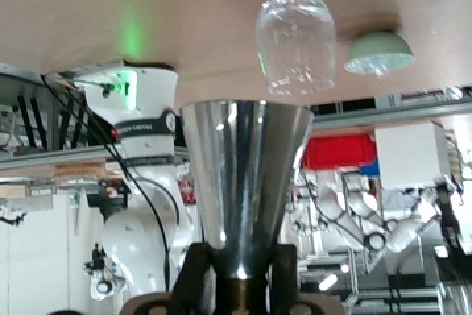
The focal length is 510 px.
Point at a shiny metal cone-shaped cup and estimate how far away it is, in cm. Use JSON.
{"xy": [244, 143], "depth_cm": 13.5}
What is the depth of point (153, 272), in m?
0.911
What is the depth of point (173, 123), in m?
1.088
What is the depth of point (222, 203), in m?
0.138
